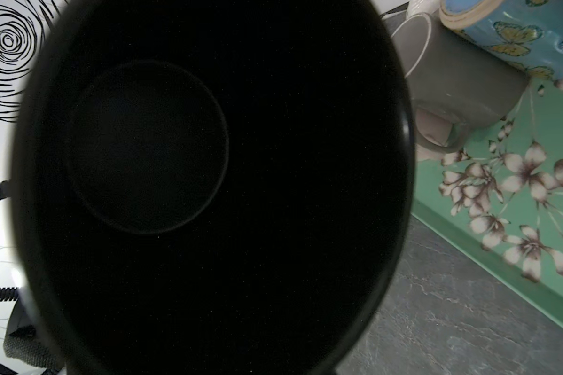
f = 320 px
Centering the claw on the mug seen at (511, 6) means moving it 7.5 in to the right and 2.9 in up.
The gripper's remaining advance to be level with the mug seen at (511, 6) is 7.6 in.
